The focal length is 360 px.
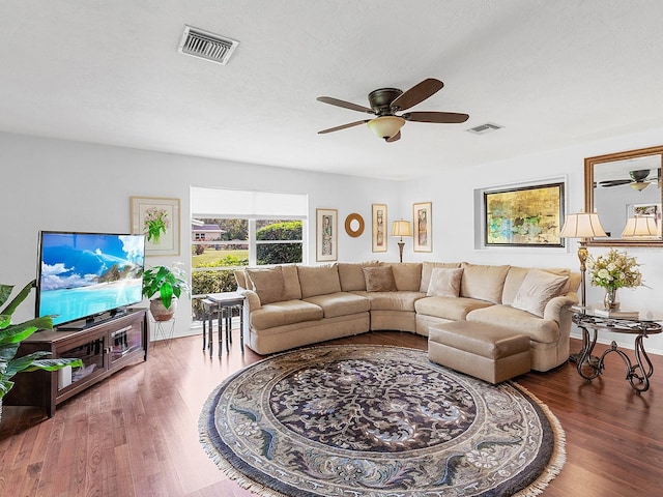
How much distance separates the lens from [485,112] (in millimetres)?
3377

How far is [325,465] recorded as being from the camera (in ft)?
6.88

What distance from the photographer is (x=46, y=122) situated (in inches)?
140

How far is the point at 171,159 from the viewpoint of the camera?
4.86 meters

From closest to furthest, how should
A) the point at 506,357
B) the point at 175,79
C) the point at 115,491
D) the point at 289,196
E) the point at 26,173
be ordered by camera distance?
the point at 115,491
the point at 175,79
the point at 506,357
the point at 26,173
the point at 289,196

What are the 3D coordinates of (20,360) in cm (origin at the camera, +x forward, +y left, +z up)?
(233, 203, -73)

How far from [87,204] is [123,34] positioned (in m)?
2.95

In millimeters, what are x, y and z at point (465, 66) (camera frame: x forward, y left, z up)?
(2480, -931, 1262)

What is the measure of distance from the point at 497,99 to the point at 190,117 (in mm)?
2820

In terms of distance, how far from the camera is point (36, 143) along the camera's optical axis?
4.04 meters

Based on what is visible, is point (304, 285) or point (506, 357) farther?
point (304, 285)

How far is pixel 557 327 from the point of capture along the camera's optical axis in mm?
3521

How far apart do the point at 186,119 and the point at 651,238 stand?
511cm

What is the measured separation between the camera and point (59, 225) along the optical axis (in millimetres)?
4152

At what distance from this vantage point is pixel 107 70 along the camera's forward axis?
2.50 metres

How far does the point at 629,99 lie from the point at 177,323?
5.55 m

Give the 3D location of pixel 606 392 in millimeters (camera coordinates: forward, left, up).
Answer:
(3023, -2328, -1223)

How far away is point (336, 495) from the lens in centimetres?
184

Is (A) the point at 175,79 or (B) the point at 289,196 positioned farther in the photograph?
(B) the point at 289,196

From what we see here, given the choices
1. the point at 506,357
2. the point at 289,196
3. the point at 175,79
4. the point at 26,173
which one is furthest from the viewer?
the point at 289,196

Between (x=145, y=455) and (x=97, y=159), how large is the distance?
143 inches

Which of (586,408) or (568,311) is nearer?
(586,408)

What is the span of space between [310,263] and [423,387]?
341 cm
